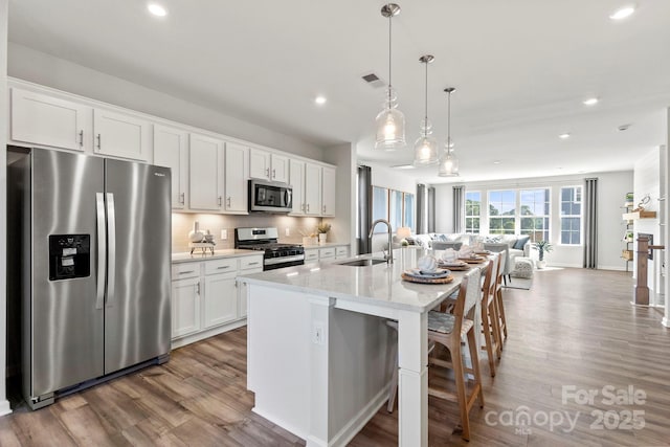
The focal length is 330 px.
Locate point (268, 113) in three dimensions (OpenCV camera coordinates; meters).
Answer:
(-0.84, -1.39, 4.14)

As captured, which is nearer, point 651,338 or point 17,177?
point 17,177

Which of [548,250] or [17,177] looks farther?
[548,250]

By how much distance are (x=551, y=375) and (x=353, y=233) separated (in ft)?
11.2

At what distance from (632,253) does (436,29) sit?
306 inches

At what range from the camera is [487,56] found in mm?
2666

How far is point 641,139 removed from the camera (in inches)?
205

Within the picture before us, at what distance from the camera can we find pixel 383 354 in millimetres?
2268

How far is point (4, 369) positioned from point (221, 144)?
8.73ft

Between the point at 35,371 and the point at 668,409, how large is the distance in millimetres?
4138

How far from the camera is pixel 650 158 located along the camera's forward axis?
237 inches

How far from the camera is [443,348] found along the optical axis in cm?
317

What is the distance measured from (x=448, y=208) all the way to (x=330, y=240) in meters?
6.60

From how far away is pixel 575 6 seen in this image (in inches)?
80.1

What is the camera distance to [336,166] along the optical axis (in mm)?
5695

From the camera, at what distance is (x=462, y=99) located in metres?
3.60

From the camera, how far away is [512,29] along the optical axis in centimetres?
229

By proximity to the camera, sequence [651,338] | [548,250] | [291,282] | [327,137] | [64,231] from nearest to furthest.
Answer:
[291,282]
[64,231]
[651,338]
[327,137]
[548,250]

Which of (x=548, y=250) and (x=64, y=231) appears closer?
(x=64, y=231)

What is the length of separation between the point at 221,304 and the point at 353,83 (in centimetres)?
264

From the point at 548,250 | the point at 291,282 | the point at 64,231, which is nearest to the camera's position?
the point at 291,282

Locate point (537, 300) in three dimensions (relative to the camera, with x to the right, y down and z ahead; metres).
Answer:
(3.16, 1.21, 5.12)

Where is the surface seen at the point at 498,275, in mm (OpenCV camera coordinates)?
(1534, 490, 3070)
